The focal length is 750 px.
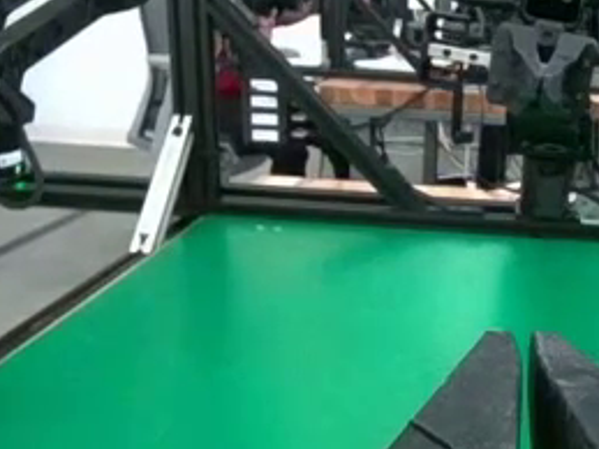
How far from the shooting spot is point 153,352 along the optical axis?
532 mm

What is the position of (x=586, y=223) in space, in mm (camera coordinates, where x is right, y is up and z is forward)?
(290, 2, 721)

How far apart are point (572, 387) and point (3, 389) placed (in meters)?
0.471

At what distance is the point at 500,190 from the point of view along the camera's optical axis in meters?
0.841

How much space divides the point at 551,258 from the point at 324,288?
219 millimetres

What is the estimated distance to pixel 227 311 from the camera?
0.594 m

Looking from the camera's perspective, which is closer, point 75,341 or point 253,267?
point 75,341

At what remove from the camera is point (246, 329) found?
0.560 meters

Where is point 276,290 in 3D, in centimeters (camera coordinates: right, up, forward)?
(-1.5, -5.4, 63.0)

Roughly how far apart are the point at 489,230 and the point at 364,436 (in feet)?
1.254

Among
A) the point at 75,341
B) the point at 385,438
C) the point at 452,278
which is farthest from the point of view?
the point at 452,278

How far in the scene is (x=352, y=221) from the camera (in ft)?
2.604

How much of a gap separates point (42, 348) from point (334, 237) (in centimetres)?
29.3

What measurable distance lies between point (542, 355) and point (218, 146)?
754mm

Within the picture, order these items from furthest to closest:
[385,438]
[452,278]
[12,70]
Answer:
[12,70] → [452,278] → [385,438]

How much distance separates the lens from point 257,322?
1.863 ft

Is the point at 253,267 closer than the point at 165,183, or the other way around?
the point at 253,267

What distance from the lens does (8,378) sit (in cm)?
50.9

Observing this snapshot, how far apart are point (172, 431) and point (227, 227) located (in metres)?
0.371

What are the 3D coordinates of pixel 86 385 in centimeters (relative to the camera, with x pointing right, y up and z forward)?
(-12.6, -10.0, 49.6)

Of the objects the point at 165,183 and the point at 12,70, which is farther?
the point at 12,70

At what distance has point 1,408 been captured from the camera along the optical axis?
47.5 centimetres

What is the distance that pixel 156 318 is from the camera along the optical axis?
58.6 centimetres
